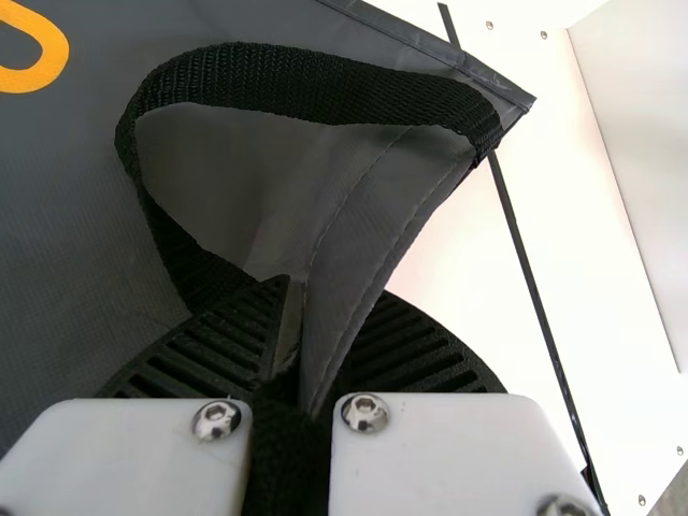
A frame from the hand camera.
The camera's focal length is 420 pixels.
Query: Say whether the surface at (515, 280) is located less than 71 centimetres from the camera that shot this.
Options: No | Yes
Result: Yes
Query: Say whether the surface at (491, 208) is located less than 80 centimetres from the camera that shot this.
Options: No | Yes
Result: Yes
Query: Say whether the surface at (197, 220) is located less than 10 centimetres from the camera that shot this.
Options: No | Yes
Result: No
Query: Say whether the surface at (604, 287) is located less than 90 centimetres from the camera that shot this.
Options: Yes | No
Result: Yes
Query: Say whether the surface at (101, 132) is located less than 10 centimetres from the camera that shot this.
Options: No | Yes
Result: No
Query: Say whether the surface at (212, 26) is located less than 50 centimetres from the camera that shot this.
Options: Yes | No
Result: Yes
